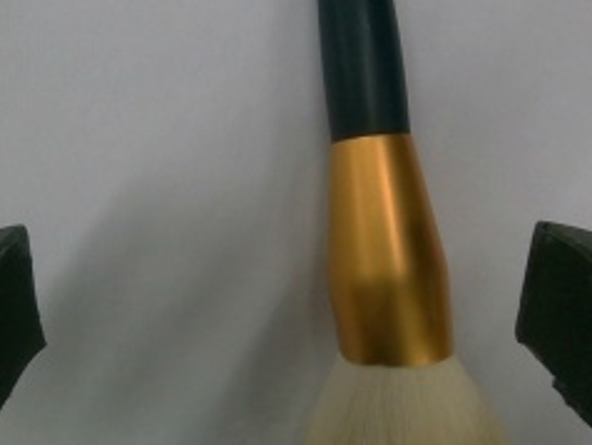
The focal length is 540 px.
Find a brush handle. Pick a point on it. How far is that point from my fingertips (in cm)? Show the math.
Where the fingertips would meet: at (270, 247), depth ≈ 11.4 cm
Brush handle: at (356, 11), depth ≈ 11.2 cm
Forward = object depth - fingertip depth = 11.2 - 11.4 = -0.2 cm
Right of the fingertips ≈ 1.8 cm
Down from the fingertips ≈ -4.9 cm
Total distance = √(forward² + right² + down²) = √((-0.2)² + 1.8² + (-4.9)²) = 5.2 cm
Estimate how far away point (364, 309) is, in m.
0.108
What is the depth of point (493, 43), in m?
0.129
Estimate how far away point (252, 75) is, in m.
0.127
